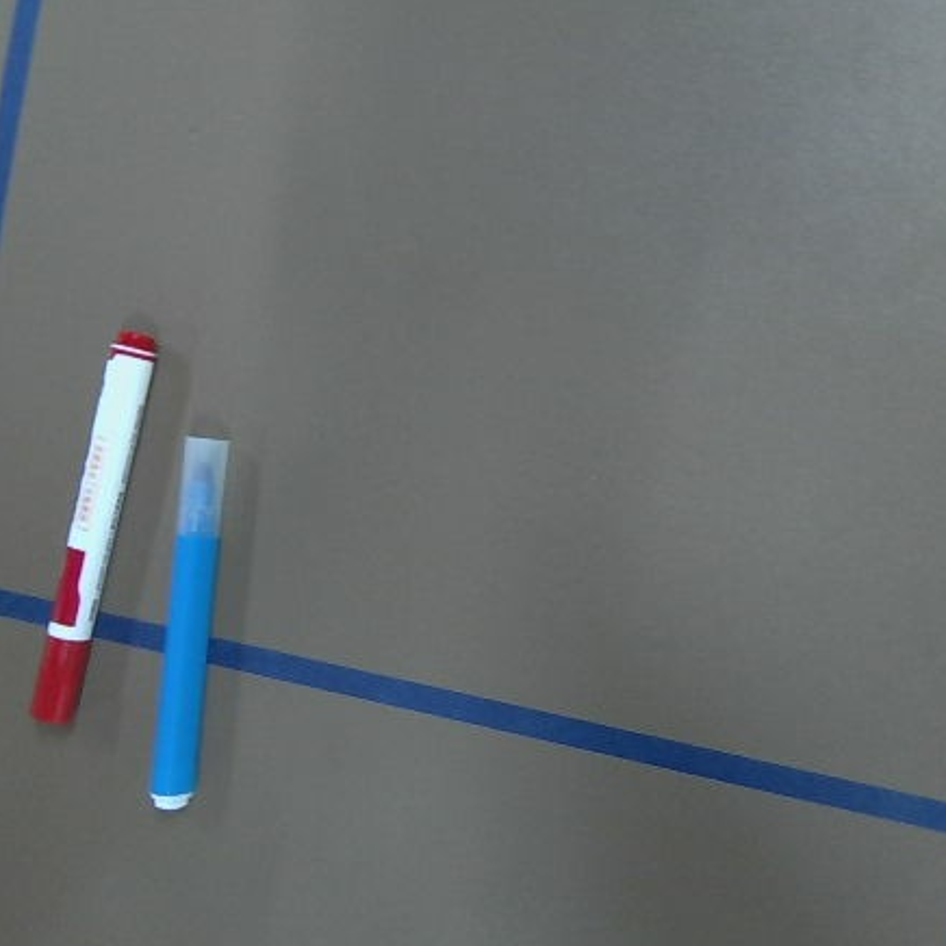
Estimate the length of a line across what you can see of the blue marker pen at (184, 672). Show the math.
Physical size ~ 13.0 cm
Edges: (171, 807), (207, 440)
Apparent size = sqrt((207 - 171)**2 + (807 - 440)**2) = 369 px
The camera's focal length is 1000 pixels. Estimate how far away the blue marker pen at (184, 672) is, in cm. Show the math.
Depth = focal length * physical size / apparent size = 1000 * 13.0 / 369 = 35.2 cm
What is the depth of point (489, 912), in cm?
34.8
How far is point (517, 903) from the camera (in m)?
0.35
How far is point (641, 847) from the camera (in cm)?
34.2
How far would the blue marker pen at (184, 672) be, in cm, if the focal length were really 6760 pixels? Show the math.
Depth = focal length * physical size / apparent size = 6760 * 13.0 / 369 = 238.2 cm
